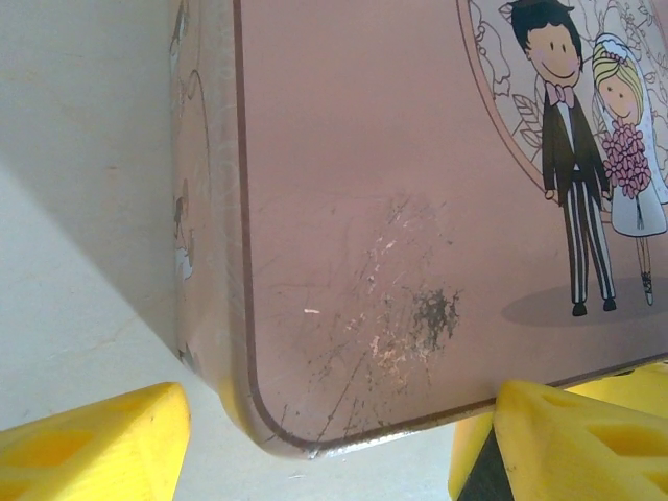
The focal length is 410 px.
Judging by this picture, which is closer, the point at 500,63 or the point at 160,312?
the point at 500,63

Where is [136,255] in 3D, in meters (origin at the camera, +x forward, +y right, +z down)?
(0.138, -0.067, 0.002)

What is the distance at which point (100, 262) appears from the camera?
13.2 centimetres

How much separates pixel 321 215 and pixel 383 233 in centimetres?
1.5

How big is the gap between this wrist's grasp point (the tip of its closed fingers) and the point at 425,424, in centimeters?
1.9

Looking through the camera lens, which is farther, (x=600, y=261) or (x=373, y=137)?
(x=600, y=261)

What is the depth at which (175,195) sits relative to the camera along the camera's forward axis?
141mm

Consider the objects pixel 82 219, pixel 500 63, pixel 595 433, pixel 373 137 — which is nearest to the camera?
pixel 595 433

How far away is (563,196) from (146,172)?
13.4 centimetres

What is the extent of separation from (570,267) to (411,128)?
0.06 meters

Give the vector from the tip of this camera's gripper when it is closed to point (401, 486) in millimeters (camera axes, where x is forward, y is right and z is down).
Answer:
(83, 27, 68)

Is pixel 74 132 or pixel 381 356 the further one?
pixel 74 132

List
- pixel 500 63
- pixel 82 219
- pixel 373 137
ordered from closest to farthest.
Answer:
pixel 373 137
pixel 500 63
pixel 82 219

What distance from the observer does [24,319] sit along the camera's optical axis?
12.1cm

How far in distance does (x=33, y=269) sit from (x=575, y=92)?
174mm

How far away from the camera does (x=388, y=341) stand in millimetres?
84

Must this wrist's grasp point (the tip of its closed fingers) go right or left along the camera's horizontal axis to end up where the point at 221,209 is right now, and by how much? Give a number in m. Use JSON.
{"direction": "left", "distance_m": 0.022}

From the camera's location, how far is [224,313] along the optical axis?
7.4 centimetres

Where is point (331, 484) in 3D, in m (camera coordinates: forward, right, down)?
(0.162, -0.001, 0.093)

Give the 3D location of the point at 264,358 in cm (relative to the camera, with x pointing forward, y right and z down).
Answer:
(7.1, -1.2, 1.9)

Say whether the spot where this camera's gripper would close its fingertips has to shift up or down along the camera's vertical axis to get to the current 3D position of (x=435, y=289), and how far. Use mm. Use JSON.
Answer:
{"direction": "up", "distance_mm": 26}

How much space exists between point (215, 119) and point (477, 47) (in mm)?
72

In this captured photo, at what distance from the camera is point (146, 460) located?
0.248 feet

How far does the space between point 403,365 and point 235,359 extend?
1.36 inches

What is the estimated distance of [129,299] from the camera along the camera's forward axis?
135 millimetres

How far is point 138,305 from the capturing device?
0.447ft

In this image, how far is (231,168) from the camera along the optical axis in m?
0.07
